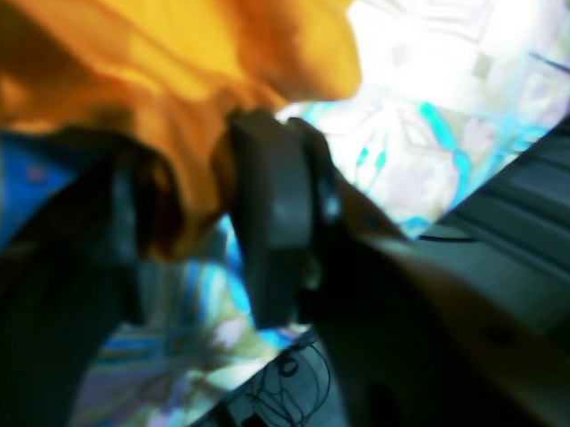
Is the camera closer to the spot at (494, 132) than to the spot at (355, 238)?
no
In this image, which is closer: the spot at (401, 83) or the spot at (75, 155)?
spot at (75, 155)
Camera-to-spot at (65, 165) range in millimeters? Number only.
94
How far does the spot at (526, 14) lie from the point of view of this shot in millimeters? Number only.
151
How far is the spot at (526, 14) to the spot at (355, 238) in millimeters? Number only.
111
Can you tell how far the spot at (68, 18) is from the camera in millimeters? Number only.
81
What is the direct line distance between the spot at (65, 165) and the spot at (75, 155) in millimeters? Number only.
3
